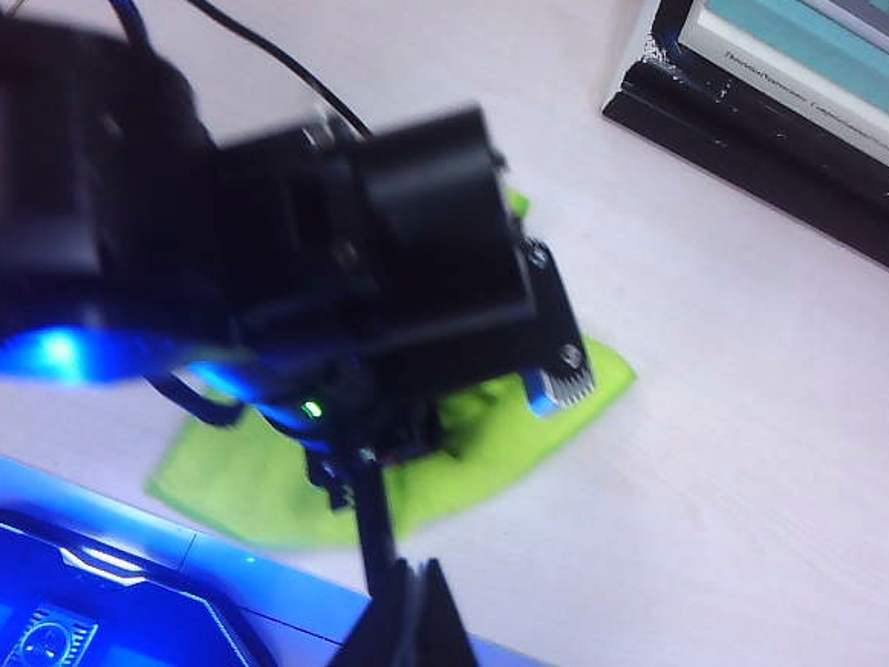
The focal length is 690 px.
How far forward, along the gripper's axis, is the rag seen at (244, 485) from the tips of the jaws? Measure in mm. About 182 mm
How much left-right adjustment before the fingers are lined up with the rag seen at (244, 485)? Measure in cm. 11.2 cm to the left
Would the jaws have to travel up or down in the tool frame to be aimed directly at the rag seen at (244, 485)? Down
